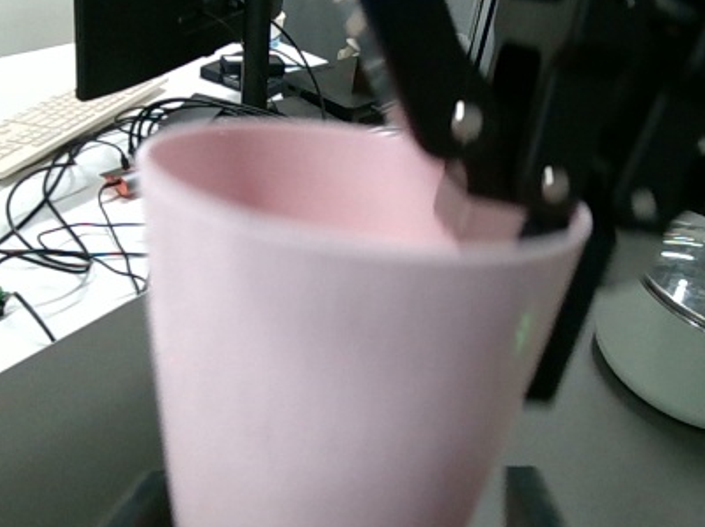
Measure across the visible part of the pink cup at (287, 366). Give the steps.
True size ≈ 6.3 cm
Edge pixels: (149, 313), (500, 449)
Size in pixels = sqrt((500 - 149)^2 + (449 - 313)^2) = 376 px
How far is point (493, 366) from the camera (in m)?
0.11
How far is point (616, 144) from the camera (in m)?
0.13
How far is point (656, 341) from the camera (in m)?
0.72
